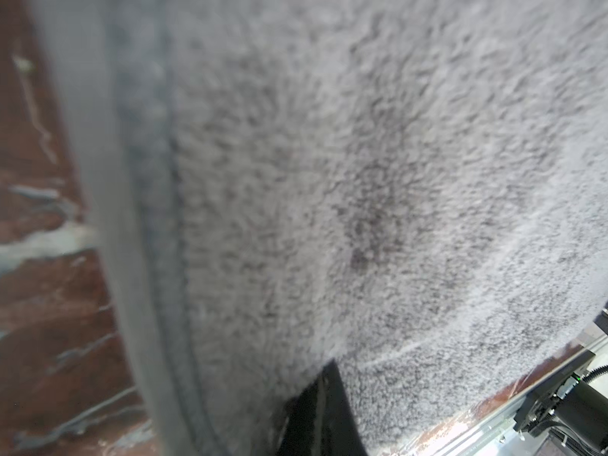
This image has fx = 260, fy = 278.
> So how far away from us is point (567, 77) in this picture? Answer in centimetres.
5.9 cm
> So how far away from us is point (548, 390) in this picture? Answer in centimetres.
32.6 cm
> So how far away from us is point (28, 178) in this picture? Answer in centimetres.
5.1 cm
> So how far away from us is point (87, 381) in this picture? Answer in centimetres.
7.1 cm
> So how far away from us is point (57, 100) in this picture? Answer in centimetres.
4.9 cm
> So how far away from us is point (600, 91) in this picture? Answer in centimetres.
6.4 cm
